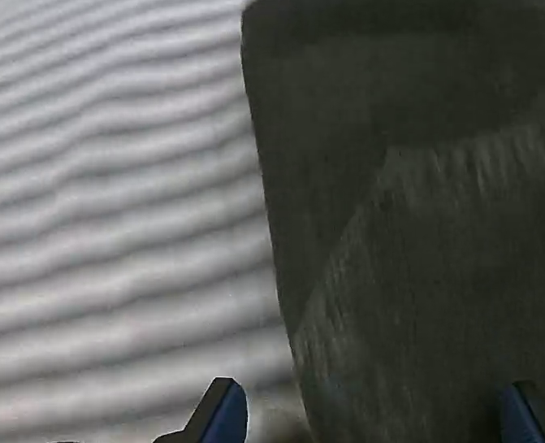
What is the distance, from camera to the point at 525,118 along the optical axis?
5.47 inches

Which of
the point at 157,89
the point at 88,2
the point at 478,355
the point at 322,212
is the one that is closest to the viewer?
the point at 478,355

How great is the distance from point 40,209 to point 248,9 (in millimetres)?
110

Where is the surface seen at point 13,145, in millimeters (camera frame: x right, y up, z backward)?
(-109, 32, -186)

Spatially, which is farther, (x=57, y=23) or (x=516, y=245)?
(x=57, y=23)

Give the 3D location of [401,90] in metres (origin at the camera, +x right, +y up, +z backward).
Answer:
(0.040, 0.043, -0.153)

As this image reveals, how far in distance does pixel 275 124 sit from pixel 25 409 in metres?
0.121

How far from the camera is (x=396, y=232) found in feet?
0.426

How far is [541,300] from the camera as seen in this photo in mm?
115

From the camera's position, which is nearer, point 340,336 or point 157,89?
point 340,336

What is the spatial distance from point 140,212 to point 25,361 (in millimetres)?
63

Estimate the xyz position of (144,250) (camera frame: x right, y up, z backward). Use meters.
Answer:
(-0.041, -0.009, -0.157)

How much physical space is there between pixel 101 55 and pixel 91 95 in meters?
0.024

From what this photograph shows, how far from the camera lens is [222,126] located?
17.9 cm

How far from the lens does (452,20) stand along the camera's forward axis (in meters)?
0.159

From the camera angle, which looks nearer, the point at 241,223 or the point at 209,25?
the point at 241,223

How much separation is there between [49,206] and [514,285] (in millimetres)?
154

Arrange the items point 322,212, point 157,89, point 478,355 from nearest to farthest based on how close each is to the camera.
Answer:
point 478,355 < point 322,212 < point 157,89

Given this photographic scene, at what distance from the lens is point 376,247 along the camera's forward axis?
129 millimetres

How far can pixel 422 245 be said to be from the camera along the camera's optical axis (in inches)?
5.00

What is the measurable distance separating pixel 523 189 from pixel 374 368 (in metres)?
0.066

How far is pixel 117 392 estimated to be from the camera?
13.9 centimetres

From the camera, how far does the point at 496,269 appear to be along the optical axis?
0.121 meters
